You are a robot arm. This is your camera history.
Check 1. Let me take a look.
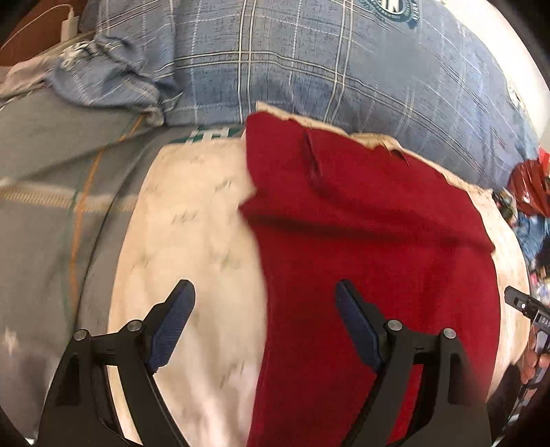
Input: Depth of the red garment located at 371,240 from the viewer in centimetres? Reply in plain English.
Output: 16.2 cm or so.
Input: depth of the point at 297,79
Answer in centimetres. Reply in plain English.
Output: Maybe 25.8 cm.
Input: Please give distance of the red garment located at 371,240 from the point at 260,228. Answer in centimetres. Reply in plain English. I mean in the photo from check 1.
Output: Estimated: 9.4 cm.
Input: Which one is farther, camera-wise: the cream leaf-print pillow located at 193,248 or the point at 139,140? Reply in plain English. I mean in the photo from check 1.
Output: the point at 139,140
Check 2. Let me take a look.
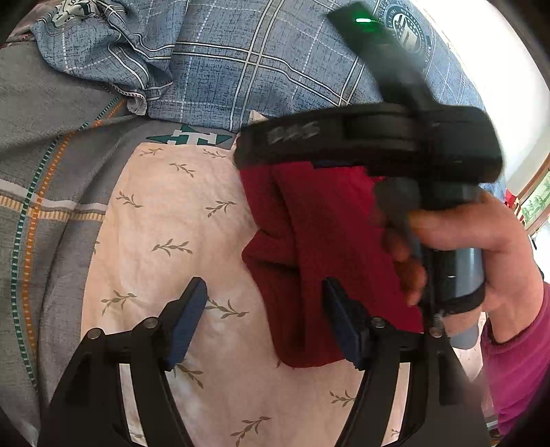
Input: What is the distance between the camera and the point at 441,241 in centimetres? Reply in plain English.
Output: 7.5 cm, roughly.
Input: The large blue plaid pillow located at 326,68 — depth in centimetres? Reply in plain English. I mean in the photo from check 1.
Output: It's roughly 24.7 cm from the lens.
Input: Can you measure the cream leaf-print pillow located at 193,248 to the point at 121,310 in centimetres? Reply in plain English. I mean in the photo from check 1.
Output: About 7.4 cm apart.
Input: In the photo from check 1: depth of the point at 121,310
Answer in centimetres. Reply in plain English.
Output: It's about 11.6 cm away.
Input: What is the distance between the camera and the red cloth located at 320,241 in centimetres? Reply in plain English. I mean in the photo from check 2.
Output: About 14.6 cm.
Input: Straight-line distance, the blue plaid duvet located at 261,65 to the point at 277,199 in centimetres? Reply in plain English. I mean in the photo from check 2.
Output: Close to 19.6 cm.
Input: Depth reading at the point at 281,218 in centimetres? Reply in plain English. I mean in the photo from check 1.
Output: It's 15.6 cm away.
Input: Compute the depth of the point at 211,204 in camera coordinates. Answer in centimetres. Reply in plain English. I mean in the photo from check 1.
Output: The point at 211,204 sits about 17.7 cm away.
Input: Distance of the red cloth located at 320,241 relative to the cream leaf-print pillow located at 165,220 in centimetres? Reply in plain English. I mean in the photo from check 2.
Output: Approximately 11.0 cm.
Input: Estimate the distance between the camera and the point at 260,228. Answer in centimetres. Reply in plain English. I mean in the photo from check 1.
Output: About 15.7 cm.
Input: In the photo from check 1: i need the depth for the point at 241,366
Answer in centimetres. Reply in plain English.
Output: Approximately 10.7 cm.
